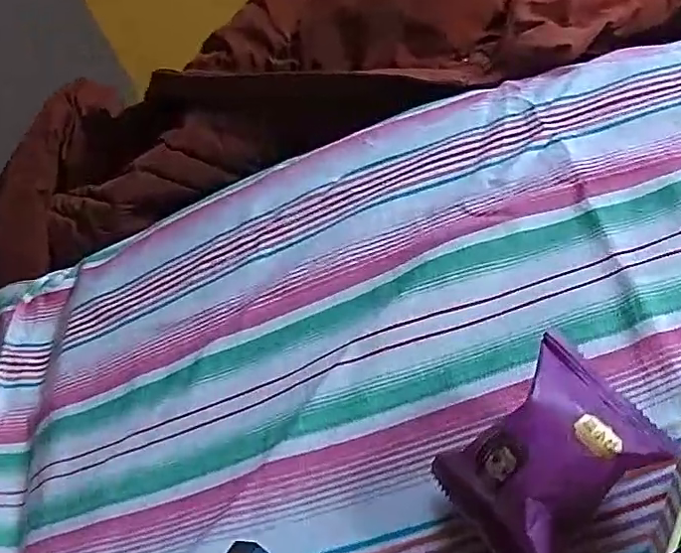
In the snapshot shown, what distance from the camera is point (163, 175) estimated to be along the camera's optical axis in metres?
0.436

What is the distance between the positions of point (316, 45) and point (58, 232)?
0.266 m

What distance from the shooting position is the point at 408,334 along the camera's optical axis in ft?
0.760

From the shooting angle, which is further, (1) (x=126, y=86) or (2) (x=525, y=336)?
(1) (x=126, y=86)

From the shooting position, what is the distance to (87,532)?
0.245 m

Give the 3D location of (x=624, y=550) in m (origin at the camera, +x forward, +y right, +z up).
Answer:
(0.152, 0.082, -0.079)

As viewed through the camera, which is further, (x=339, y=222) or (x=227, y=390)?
(x=339, y=222)

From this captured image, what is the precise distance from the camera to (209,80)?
0.424 m

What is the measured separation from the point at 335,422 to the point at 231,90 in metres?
0.281

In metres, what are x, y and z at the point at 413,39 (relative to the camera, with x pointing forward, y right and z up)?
(0.390, 0.042, 0.161)

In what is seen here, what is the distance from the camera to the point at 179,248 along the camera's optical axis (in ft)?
1.110

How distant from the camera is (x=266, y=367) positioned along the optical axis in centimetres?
25.5

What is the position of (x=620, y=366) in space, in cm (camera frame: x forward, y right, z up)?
(18.8, 9.4, -2.9)

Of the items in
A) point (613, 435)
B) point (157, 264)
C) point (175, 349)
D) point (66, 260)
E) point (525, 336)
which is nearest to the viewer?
point (613, 435)

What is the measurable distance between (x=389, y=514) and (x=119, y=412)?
0.154 metres

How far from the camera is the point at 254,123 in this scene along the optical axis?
0.419 meters

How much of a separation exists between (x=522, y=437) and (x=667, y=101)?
0.192 m

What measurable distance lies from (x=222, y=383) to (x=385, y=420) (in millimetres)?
82

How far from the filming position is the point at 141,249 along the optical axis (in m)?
0.358

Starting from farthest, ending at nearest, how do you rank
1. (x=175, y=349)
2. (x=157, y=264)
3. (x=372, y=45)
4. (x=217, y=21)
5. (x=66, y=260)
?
(x=217, y=21)
(x=66, y=260)
(x=372, y=45)
(x=157, y=264)
(x=175, y=349)

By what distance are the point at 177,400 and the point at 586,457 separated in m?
0.184

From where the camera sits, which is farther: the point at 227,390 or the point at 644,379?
the point at 227,390

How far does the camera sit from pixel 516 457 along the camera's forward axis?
155 mm
